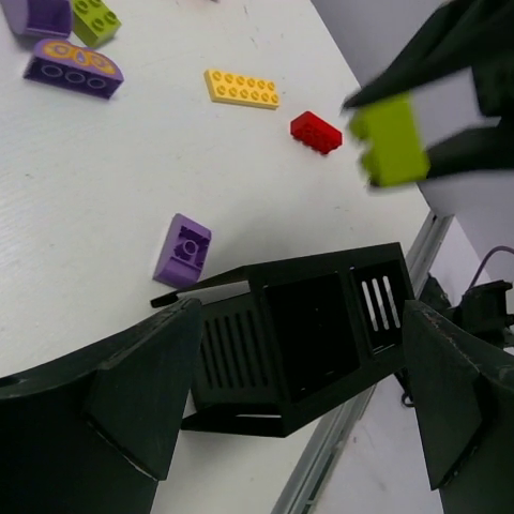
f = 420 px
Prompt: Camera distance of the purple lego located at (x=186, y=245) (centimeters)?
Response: ~36.7 centimeters

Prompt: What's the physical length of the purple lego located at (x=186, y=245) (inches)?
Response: ~2.3 inches

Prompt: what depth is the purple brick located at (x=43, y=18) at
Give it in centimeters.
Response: ~30.4 centimeters

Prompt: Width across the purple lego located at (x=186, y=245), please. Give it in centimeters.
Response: ~3.5 centimeters

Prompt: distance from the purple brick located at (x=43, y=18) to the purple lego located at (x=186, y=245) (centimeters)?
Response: ~19.5 centimeters

